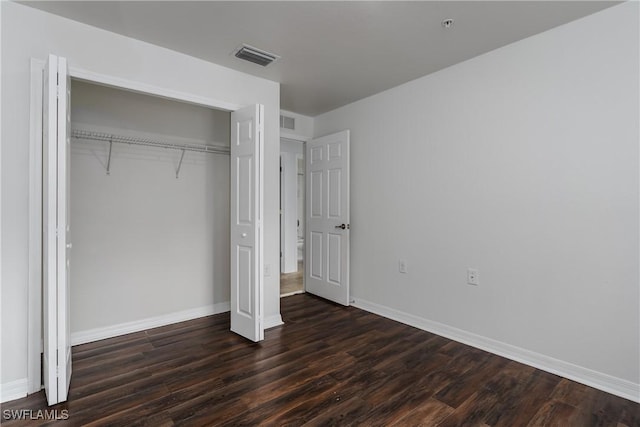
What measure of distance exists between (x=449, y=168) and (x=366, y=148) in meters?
1.14

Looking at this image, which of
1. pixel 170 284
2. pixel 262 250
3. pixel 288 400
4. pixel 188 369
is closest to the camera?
pixel 288 400

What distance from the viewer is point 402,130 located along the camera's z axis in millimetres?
3527

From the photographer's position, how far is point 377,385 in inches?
88.7

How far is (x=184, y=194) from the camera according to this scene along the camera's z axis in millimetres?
3592

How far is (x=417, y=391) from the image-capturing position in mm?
2186

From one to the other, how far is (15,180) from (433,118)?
342 centimetres

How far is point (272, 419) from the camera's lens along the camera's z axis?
1.89 metres

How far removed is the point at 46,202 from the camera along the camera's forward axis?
1.98 m

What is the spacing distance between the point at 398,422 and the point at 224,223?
9.20 feet

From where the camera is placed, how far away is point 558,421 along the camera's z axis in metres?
1.89

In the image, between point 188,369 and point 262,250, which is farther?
point 262,250

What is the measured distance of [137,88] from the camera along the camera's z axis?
2615 mm

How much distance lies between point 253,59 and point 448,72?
184 centimetres

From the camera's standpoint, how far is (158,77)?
272 centimetres

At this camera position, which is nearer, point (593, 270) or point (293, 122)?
point (593, 270)

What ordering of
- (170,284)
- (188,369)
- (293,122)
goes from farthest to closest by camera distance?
(293,122), (170,284), (188,369)

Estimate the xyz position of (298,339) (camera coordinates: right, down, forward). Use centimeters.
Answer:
(-20, 118, 303)

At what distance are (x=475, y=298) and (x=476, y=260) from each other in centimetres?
34

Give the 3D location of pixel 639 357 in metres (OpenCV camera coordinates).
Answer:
(2.07, 0.93, 2.09)

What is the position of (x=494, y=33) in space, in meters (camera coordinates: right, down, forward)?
(1.35, -1.39, 2.49)

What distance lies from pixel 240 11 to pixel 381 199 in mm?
2347

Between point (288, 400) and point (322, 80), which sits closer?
point (288, 400)
